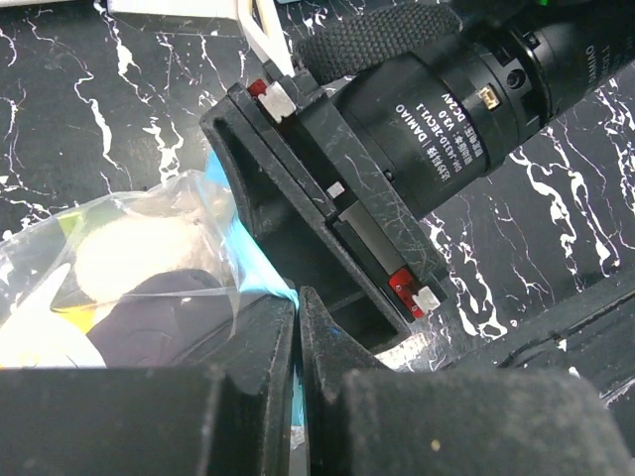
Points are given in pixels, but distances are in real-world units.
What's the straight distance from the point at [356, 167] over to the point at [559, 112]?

It comes to 7.4 cm.

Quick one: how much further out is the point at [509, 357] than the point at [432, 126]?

By about 25.4 cm.

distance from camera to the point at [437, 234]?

Somewhere near 39.3 cm.

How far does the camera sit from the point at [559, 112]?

The point at [559, 112] sits about 14.3 cm away.

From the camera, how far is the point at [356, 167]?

The camera is 12.5 cm from the point at [356, 167].

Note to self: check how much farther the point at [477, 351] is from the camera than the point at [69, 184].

5.9 cm.

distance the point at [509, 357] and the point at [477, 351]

Just about 3.4 cm.

